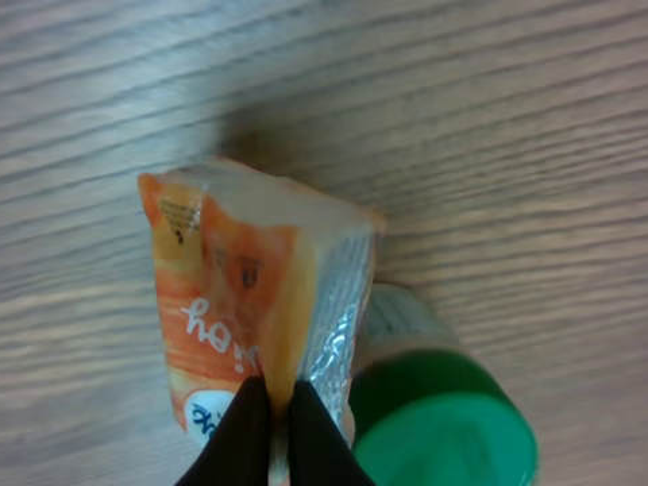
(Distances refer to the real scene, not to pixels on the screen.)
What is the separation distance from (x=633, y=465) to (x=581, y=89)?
0.227 metres

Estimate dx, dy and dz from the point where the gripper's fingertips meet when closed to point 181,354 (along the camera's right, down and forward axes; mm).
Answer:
(-27, -6, 14)

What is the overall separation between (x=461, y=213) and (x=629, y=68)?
91 millimetres

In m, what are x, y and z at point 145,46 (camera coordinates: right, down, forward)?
(-0.067, -0.073, 0.156)

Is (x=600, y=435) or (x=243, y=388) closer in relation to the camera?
(x=243, y=388)

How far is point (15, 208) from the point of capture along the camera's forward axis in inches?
6.53

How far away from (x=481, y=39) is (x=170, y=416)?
219 mm

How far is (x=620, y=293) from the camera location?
0.234 m

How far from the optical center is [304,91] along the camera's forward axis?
0.173 m

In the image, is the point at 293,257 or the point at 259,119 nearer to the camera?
the point at 293,257

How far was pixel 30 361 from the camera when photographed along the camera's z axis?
0.188 meters

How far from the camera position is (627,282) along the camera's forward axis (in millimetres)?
232

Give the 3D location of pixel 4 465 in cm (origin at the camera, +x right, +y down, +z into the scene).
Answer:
(-16.0, 11.2, 20.4)

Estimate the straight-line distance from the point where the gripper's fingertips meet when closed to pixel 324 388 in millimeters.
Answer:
10

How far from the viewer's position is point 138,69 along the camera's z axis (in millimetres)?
158

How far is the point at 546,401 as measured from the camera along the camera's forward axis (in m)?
0.249

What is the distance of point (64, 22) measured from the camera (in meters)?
0.149

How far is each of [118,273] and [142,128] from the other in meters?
0.063

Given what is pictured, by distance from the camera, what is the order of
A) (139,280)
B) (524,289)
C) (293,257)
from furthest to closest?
(524,289), (139,280), (293,257)

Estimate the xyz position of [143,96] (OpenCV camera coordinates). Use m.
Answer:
(-0.069, -0.056, 0.162)

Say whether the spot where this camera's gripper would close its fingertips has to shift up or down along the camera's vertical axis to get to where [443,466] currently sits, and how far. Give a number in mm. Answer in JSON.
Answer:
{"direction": "down", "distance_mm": 35}

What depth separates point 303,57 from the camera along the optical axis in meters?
0.169

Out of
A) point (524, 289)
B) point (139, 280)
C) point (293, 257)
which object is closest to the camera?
point (293, 257)

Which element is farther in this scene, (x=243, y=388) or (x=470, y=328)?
(x=470, y=328)

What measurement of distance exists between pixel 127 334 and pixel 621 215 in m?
0.237

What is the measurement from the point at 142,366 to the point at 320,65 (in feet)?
0.511

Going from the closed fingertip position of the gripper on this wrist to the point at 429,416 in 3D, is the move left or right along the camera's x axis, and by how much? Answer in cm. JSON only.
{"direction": "right", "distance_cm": 4.1}
